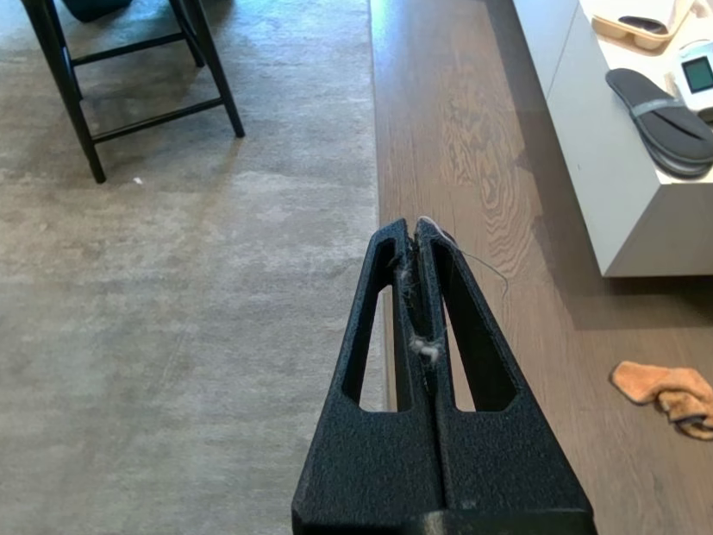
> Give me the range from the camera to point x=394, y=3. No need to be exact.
It's roughly 1976mm from the lens.
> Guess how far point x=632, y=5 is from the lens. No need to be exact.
It's roughly 1154mm from the lens.
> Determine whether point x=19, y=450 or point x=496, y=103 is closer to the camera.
It's point x=19, y=450.
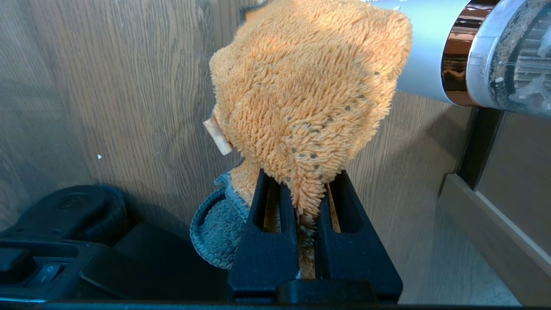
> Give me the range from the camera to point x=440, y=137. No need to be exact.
It's roughly 425mm from the lens.
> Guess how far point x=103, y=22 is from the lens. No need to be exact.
It's roughly 371mm from the lens.
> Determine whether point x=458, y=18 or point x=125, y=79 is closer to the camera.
It's point x=458, y=18.
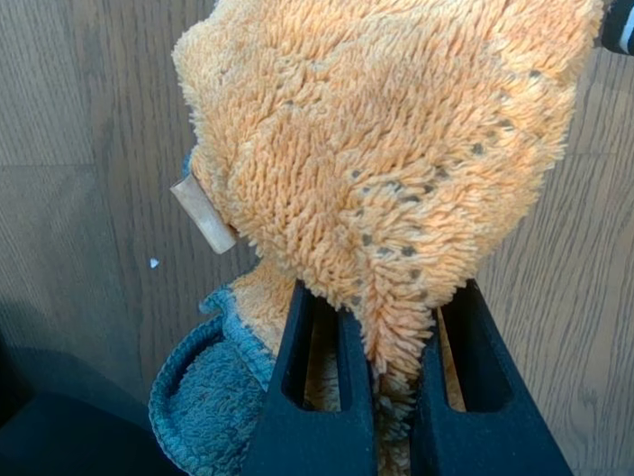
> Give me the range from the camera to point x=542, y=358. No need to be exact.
It's roughly 477mm from the lens.
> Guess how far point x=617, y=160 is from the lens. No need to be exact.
It's roughly 407mm from the lens.
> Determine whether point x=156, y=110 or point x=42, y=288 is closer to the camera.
It's point x=156, y=110.
